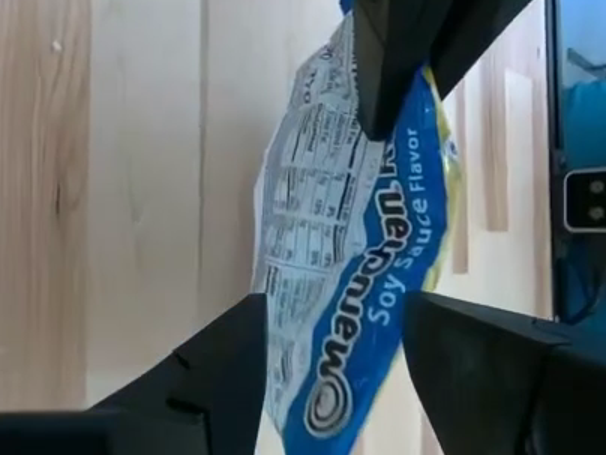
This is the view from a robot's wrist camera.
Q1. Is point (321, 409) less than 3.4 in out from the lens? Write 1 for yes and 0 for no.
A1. 0

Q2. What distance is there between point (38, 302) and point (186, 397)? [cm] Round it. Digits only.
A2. 13

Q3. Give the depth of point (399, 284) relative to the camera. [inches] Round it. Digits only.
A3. 5

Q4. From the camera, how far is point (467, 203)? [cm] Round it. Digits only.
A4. 31

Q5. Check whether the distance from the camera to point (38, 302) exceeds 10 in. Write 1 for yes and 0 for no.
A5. 0

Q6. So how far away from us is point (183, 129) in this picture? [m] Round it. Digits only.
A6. 0.20

